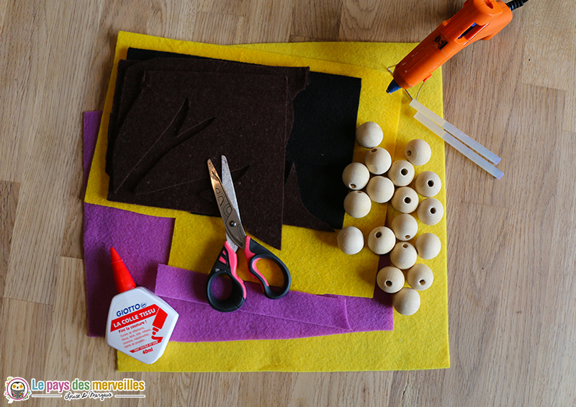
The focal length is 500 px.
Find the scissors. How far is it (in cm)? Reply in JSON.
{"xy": [233, 245], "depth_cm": 44.7}
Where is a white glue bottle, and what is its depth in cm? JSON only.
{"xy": [137, 318], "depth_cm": 44.8}
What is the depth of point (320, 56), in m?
0.474
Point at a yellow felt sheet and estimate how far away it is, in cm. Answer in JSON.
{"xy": [325, 350], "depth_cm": 46.4}
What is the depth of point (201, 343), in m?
0.463
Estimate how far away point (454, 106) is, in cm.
47.8
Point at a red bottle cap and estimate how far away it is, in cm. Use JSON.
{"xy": [121, 273], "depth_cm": 44.6}
